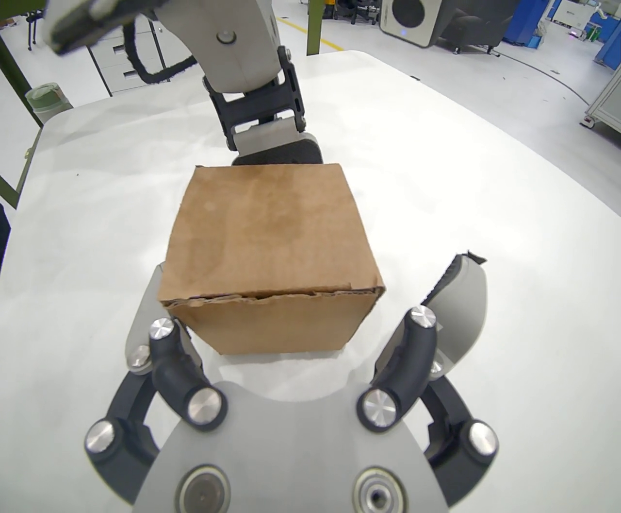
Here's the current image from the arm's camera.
Pixel (518, 82) is more remote from the camera than the carton at (270, 234) by 82.1 inches.
From where the picture was taken, pixel (526, 60) is about 104.1 inches away.
Pixel (46, 401) and pixel (412, 238) are 11.4 inches apart.
The depth of pixel (412, 410) is 5.2 inches.
Along the camera's viewing axis, pixel (243, 179) is 4.5 inches out.
The distance from the camera to pixel (412, 238) comes out to 7.9 inches.
